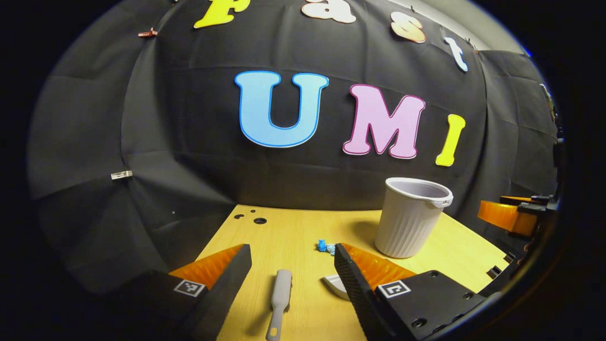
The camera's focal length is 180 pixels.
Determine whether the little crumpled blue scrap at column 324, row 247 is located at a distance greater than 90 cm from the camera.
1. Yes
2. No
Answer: 2. No
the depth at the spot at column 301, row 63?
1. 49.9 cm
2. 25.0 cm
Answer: 1. 49.9 cm
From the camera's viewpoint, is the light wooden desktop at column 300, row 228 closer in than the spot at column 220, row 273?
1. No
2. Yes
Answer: 1. No
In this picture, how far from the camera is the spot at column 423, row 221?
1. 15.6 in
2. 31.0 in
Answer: 1. 15.6 in
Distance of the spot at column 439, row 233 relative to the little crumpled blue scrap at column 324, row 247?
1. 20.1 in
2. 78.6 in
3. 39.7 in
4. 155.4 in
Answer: 1. 20.1 in
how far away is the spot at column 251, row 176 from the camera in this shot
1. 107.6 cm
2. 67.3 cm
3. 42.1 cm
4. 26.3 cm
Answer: 2. 67.3 cm
